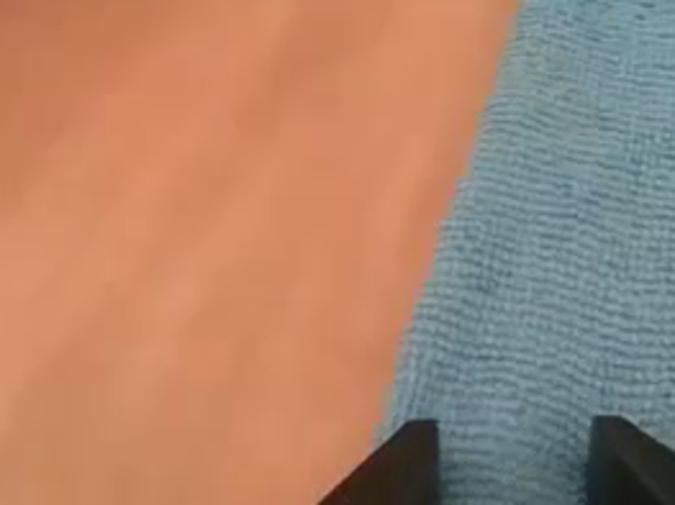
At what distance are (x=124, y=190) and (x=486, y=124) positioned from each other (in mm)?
61

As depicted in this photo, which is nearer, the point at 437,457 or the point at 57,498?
the point at 437,457

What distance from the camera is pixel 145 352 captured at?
12.5 cm

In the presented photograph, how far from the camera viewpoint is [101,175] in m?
0.147

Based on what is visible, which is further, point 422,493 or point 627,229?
point 627,229

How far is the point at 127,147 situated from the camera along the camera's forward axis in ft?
0.489

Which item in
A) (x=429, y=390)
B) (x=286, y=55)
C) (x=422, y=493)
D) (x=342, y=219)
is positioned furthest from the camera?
(x=286, y=55)

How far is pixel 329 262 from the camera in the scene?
0.415 ft

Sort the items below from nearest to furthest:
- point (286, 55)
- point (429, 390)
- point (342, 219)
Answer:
point (429, 390), point (342, 219), point (286, 55)

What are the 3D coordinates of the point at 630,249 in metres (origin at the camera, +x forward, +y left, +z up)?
(0.114, -0.041, 0.000)

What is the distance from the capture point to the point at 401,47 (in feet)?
0.483

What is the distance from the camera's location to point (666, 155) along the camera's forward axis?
0.398 feet

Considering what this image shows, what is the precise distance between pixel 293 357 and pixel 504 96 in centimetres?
5.4

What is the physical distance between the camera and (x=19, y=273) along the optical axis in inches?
5.47

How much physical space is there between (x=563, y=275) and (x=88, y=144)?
0.086 m

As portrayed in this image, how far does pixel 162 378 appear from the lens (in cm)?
12.1

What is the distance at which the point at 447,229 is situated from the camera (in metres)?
0.122

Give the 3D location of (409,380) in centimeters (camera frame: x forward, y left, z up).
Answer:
(11.1, -1.0, -1.7)

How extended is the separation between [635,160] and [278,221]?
56mm

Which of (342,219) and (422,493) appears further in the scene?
(342,219)

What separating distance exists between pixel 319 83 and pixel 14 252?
57 millimetres

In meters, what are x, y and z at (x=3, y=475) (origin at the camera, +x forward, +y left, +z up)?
(0.119, 0.046, -0.031)

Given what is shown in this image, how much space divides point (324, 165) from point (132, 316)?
1.50 inches
